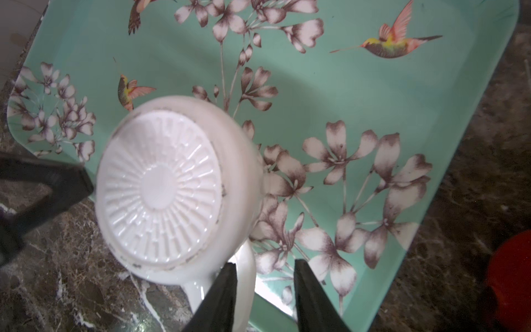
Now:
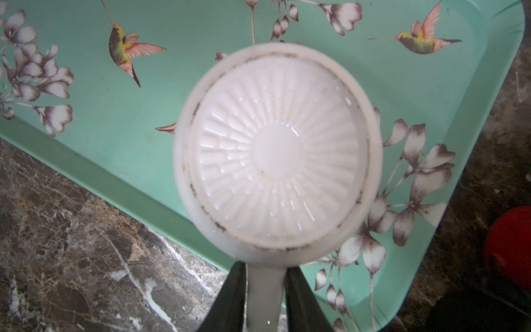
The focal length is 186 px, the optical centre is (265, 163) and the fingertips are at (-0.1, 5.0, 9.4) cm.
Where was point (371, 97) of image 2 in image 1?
[337, 110]
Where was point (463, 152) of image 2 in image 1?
[440, 163]
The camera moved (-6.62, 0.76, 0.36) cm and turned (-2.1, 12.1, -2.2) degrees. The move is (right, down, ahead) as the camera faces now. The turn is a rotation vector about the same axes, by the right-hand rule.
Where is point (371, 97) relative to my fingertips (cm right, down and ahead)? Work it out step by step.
Same point in image 1: (337, 110)
Lens distortion: small
Without the rotation = (337, 110) rotated by (2.1, -12.1, 2.2) degrees = (297, 108)
Disparity in x = 297 - 371 = -74 px
Pixels from centre = 297 - 265 = 32 px
Depth = (focal length * move right - pixels from centre * move ahead) / disparity = (186 * (-6.62) - 32 * 0.36) / (-74) = (-1231.32 - 11.52) / (-74) = -1242.84 / (-74) = 16.8 cm
Right of the camera ≈ 9.6 cm
Down from the camera ≈ -5.7 cm
Offset = (right, down, depth) - fingertips = (9.6, -5.7, 16.8) - (-0.1, 5.0, 9.4) = (9.7, -10.7, 7.4) cm
Is that point where the fingertips would close? no
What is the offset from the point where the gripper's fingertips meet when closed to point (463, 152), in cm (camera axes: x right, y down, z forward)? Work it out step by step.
Same point in image 1: (440, 163)
Lens distortion: small
Without the rotation = (440, 163) rotated by (2.1, -12.1, 2.2) degrees = (377, 162)
Disparity in x = 377 - 463 = -86 px
Pixels from centre = 377 - 265 = 112 px
Depth = (focal length * move right - pixels from centre * move ahead) / disparity = (186 * (-6.62) - 112 * 0.36) / (-86) = (-1231.32 - 40.32) / (-86) = -1271.64 / (-86) = 14.8 cm
Right of the camera = (x - centre x) * depth / focal length = (463 - 265) * 14.8 / 186 = 15.8 cm
Down from the camera = (y - centre y) * depth / focal length = (152 - 163) * 14.8 / 186 = -0.9 cm
Offset = (right, down, depth) - fingertips = (15.8, -0.9, 14.8) - (-0.1, 5.0, 9.4) = (15.9, -5.9, 5.4) cm
Is that point where the fingertips would close? no
